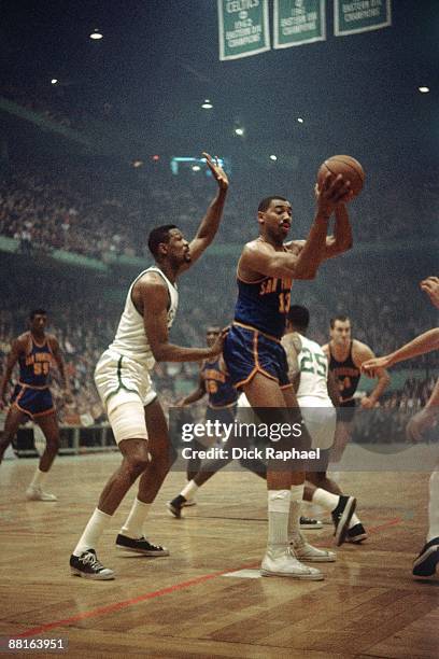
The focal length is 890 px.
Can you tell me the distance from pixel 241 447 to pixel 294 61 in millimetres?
12239

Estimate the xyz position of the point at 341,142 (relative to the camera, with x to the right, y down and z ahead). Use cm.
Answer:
(327, -500, 2378)

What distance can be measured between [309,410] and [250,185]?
19.6 meters

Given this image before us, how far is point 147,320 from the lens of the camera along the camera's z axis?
4738mm

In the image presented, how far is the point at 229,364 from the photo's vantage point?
473cm

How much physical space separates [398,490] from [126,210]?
56.3ft

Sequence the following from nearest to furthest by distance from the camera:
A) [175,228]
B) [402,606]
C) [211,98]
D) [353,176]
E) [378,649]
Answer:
[378,649] → [402,606] → [353,176] → [175,228] → [211,98]

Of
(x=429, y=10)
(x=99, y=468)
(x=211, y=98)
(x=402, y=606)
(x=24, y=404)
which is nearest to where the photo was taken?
(x=402, y=606)

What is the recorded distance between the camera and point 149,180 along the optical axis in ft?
84.7

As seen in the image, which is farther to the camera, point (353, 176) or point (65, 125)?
point (65, 125)

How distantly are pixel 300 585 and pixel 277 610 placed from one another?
593mm

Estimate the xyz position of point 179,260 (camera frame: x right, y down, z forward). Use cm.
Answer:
(-23, -39, 505)

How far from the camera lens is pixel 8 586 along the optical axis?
4195 mm

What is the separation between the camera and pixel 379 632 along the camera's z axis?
3.16 metres

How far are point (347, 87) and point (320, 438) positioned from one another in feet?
56.0

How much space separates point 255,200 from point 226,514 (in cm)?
1910

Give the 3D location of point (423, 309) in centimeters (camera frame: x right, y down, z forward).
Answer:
(541, -53, 2356)

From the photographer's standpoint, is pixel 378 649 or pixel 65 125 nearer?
pixel 378 649

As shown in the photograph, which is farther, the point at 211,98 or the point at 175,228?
the point at 211,98

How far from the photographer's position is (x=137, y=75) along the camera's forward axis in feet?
68.5

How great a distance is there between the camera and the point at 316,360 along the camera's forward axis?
6707 mm

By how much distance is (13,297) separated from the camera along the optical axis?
22375mm

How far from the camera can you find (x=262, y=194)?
2533 centimetres
